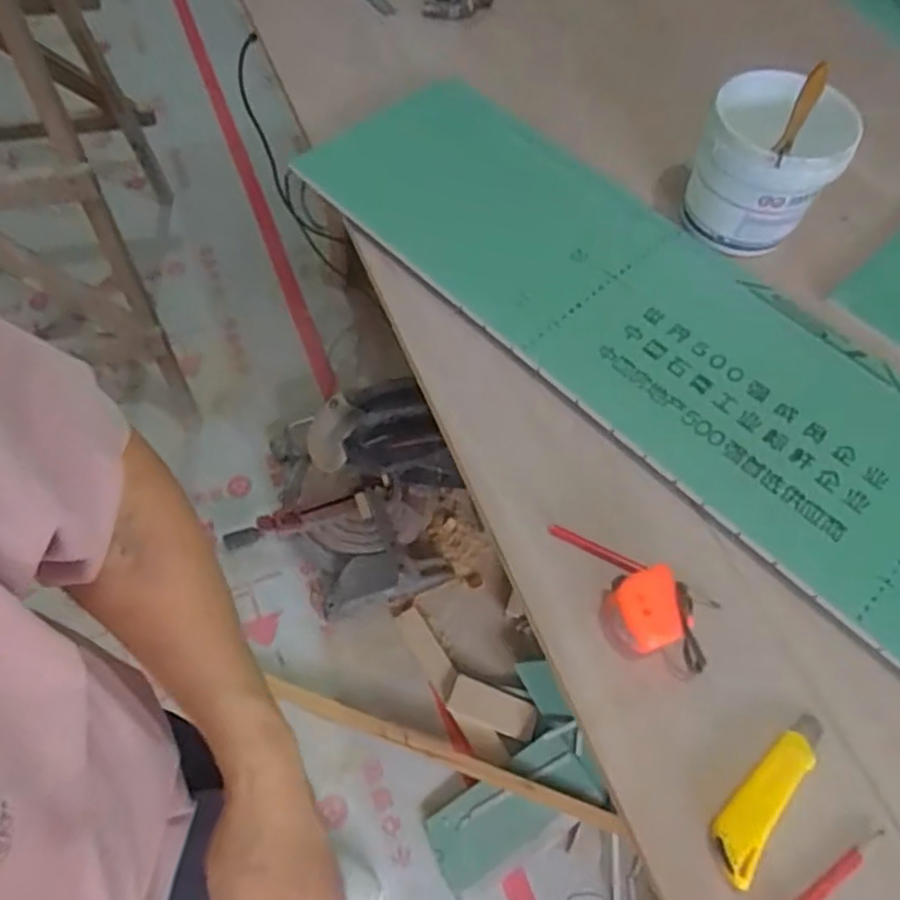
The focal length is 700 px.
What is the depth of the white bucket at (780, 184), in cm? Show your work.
Endpoints: (799, 73), (729, 254)
Physical span ≈ 23.4 cm
Span in pixels = √((799 − 729)² + (254 − 73)²) = 194 px
Distance = focal length × physical span ÷ span in pixels = 700 × 23.4 ÷ 194 = 84.4 cm
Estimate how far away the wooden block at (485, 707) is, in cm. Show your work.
Endpoints: (448, 693), (535, 727)
Physical span ≈ 17.9 cm
Span in pixels = √((535 − 448)² + (727 − 693)²) = 93 px
Distance = focal length × physical span ÷ span in pixels = 700 × 17.9 ÷ 93 = 134.7 cm
